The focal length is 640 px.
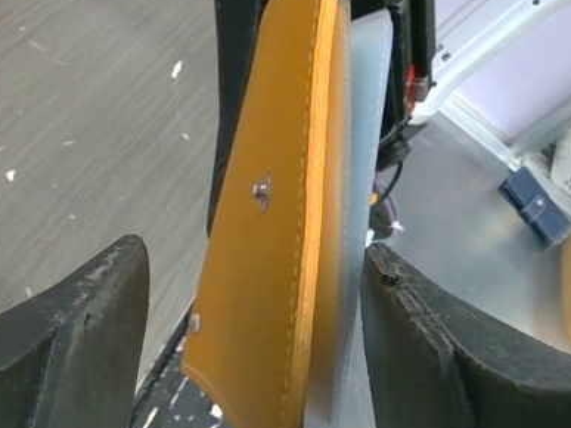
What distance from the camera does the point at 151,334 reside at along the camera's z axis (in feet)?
1.75

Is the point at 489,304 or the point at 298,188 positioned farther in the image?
the point at 489,304

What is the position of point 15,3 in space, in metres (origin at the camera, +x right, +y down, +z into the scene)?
(-0.274, -0.213, 0.620)

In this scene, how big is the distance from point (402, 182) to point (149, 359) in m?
0.41

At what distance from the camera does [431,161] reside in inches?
33.55

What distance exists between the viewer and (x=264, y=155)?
13.8 centimetres

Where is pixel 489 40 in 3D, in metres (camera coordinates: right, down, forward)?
(0.175, -0.150, 0.546)

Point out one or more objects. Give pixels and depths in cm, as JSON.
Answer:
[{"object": "card holder", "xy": [285, 241], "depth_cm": 12.4}]

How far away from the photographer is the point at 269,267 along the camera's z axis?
0.13 meters

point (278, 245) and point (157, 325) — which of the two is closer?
point (278, 245)

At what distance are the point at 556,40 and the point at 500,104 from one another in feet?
0.41

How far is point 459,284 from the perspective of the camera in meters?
0.76

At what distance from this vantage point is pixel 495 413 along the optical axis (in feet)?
0.20

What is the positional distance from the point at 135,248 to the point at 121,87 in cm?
54.6

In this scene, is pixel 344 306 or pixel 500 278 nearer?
pixel 344 306

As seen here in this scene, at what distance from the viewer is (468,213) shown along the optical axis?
84.0 cm

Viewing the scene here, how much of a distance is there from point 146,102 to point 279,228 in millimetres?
555

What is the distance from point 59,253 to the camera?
0.53m
